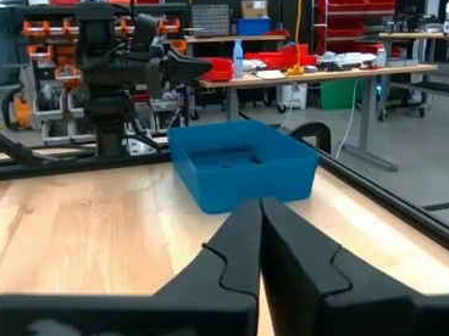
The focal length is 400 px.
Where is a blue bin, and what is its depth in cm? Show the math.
Location: (250, 27)
Edge pixels: (237, 26), (270, 26)
Apparent size = 270 - 237 = 33 px
Actual size ≈ 35.7 cm
Depth = focal length * actual size / apparent size = 400 * 35.7 / 33 = 432.7 cm
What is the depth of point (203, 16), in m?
3.855
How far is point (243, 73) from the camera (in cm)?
249.1
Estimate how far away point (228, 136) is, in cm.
76.5
